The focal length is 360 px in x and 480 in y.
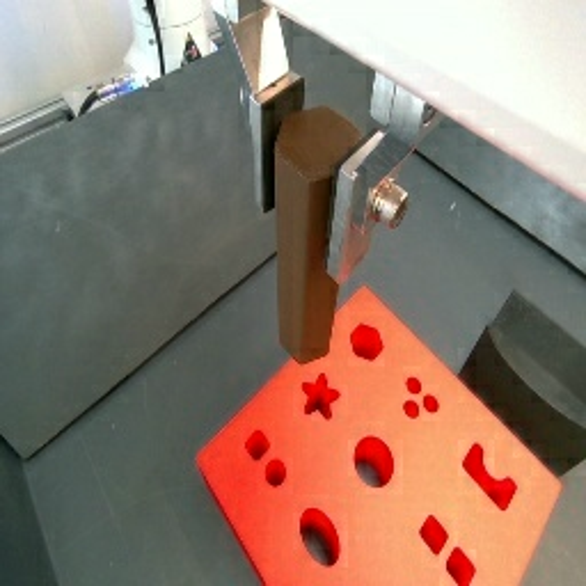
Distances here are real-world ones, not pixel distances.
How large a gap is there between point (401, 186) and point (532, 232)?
0.631 ft

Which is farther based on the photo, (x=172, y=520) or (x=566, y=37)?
(x=172, y=520)

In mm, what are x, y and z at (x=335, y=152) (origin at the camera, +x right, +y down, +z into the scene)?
(18, -40, 132)

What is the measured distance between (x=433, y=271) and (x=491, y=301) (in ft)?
0.252

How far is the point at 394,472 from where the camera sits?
31.4 centimetres

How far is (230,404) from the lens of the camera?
0.396 m

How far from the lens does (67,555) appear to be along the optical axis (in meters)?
0.323

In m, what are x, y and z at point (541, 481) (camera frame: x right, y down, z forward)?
(0.223, 0.122, 0.310)

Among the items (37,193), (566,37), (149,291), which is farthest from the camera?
(149,291)

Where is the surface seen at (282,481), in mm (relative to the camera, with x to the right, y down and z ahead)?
(-3, 129, 330)

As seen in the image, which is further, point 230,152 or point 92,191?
point 230,152

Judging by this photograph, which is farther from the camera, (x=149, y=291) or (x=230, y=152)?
(x=230, y=152)

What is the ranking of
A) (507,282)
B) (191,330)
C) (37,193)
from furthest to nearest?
(507,282) → (191,330) → (37,193)

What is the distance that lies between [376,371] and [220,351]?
0.596 ft

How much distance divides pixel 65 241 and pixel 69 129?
8.6cm

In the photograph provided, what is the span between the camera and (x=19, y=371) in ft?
1.139

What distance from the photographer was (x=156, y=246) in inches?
16.33

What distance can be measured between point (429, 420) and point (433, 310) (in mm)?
154

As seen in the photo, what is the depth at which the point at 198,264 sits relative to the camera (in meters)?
0.441

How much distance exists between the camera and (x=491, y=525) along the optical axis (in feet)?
0.963

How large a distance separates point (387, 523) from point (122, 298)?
1.042 feet

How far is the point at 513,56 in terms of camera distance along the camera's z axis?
6.1cm

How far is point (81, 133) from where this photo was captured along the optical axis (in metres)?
0.369
